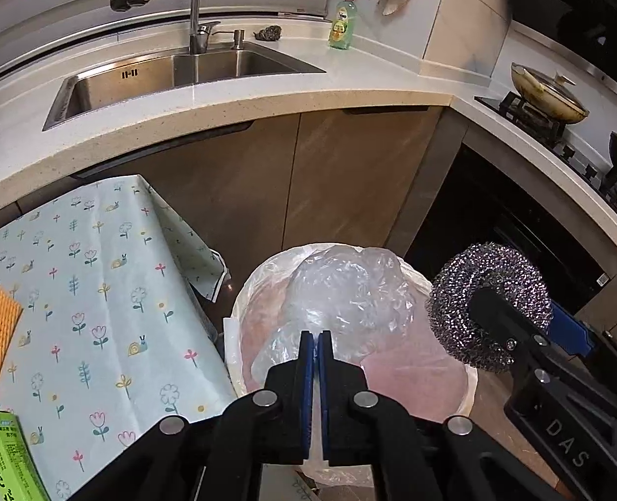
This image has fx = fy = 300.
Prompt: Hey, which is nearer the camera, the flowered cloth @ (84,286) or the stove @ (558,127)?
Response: The flowered cloth is the nearer one.

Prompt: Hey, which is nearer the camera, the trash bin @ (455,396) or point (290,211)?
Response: The trash bin @ (455,396) is the nearer one.

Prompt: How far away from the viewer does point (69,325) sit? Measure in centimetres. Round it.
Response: The camera is 21cm from point (69,325).

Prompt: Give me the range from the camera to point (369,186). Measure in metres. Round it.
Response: The depth is 0.83m.

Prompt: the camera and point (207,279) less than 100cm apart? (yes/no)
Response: Yes

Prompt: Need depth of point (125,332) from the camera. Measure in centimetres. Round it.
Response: About 22cm.

